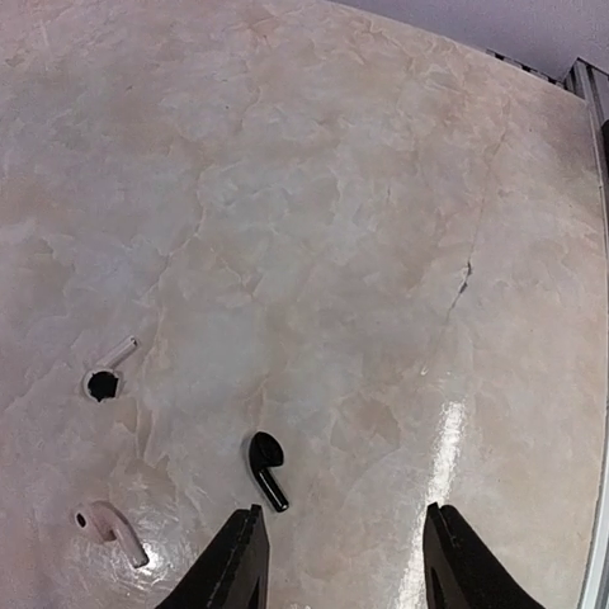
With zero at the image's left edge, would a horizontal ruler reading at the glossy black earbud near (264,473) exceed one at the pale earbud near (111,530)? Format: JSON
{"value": "yes"}
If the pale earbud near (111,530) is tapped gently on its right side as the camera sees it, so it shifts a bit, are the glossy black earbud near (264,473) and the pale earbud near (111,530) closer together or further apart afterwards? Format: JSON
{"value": "further apart"}
